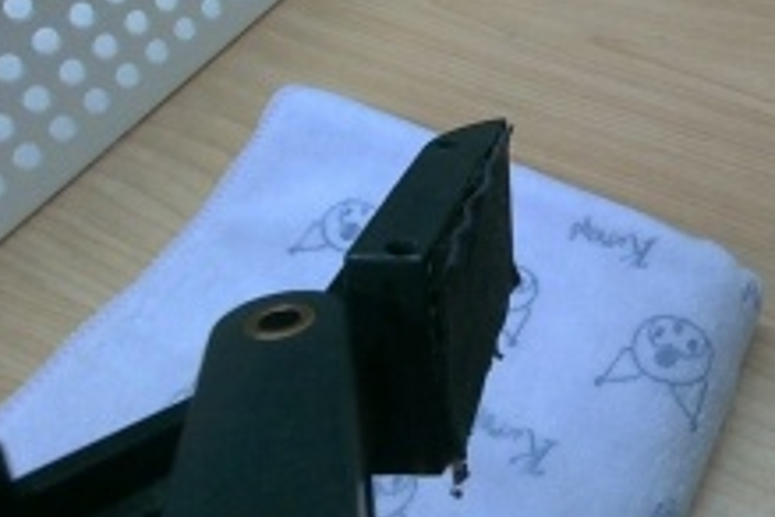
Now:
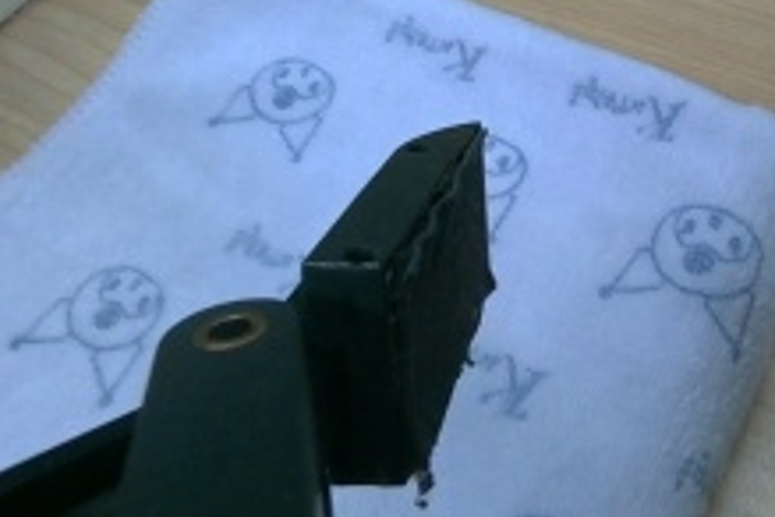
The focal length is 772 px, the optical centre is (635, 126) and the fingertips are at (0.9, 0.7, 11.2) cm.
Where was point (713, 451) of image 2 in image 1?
[678, 498]
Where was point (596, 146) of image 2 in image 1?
[590, 272]
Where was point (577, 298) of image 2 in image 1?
[578, 386]
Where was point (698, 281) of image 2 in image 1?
[666, 372]
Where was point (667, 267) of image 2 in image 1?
[643, 362]
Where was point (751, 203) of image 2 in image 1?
[705, 314]
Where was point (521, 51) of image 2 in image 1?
[533, 196]
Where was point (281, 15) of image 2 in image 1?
[343, 166]
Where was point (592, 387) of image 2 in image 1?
[590, 451]
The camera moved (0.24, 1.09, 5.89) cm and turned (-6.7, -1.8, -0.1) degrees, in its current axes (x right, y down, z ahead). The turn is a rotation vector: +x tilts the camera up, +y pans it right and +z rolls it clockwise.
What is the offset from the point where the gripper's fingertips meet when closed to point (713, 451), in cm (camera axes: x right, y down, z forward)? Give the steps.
In image 1: (678, 498)
Lens distortion: small
Corrected for the turn = (678, 498) rotated by (6.7, 1.8, 0.1) degrees = (699, 393)
Disparity in y = 393 - 451 = -58 px
Pixels from centre = 393 - 126 = 267 px
Depth = (focal length · move down - pixels from centre · move ahead) / disparity = (772 · 1.09 - 267 · 5.89) / (-58) = (841.48 - 1572.63) / (-58) = -731.15 / (-58) = 12.6 cm
Right of the camera = (x - centre x) · depth / focal length = (713 - 635) · 12.6 / 772 = 1.3 cm
Down from the camera = (y - centre y) · depth / focal length = (451 - 126) · 12.6 / 772 = 5.3 cm
From the fingertips = (right, down, depth) - fingertips = (1.3, 5.3, 12.6) - (0.9, 0.7, 11.2) = (0.4, 4.6, 1.4) cm
Would the fingertips close on that exact spot? no
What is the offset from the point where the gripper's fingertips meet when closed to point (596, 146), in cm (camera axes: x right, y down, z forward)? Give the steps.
In image 1: (590, 272)
Lens distortion: small
Corrected for the turn = (590, 272) rotated by (6.7, 1.8, 0.1) degrees = (615, 180)
Disparity in y = 180 - 146 = 34 px
Pixels from centre = 180 - 126 = 54 px
Depth = (focal length · move down - pixels from centre · move ahead) / disparity = (772 · 1.09 - 54 · 5.89) / 34 = (841.48 - 318.06) / 34 = 523.42 / 34 = 15.4 cm
Right of the camera = (x - centre x) · depth / focal length = (596 - 635) · 15.4 / 772 = -0.8 cm
Down from the camera = (y - centre y) · depth / focal length = (146 - 126) · 15.4 / 772 = 0.4 cm
From the fingertips = (right, down, depth) - fingertips = (-0.8, 0.4, 15.4) - (0.9, 0.7, 11.2) = (-1.7, -0.3, 4.2) cm
Would the fingertips close on that exact spot? no
